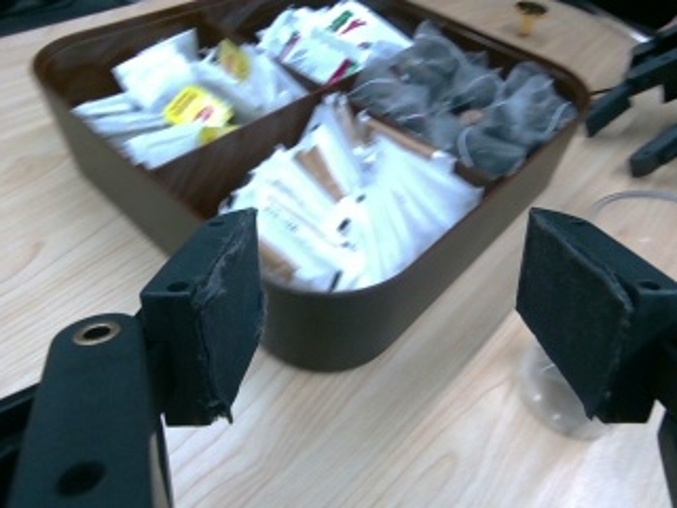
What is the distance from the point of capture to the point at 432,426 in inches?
7.78

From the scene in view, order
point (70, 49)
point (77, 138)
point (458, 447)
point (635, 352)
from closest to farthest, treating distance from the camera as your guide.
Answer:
point (635, 352) < point (458, 447) < point (77, 138) < point (70, 49)

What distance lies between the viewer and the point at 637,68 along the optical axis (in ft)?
1.074

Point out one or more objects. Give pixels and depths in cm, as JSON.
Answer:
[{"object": "rounded brown tray", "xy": [369, 318], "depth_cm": 18.0}]

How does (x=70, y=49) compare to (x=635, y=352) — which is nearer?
(x=635, y=352)

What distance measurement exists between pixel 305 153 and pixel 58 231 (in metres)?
0.143

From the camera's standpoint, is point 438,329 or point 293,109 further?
point 293,109

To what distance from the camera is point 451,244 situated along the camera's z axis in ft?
0.647

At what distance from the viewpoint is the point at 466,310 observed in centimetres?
23.9

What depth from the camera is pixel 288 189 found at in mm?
235

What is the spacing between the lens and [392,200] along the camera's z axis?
0.701 ft

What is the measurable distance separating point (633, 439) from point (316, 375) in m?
0.146

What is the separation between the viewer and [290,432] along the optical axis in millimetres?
193

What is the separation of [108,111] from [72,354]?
0.757ft

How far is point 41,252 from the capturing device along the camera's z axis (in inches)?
9.80

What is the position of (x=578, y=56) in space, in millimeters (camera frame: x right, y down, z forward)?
(243, -200, 448)

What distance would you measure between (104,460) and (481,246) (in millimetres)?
226

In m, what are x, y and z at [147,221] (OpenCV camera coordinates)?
(-0.097, -0.017, 0.239)
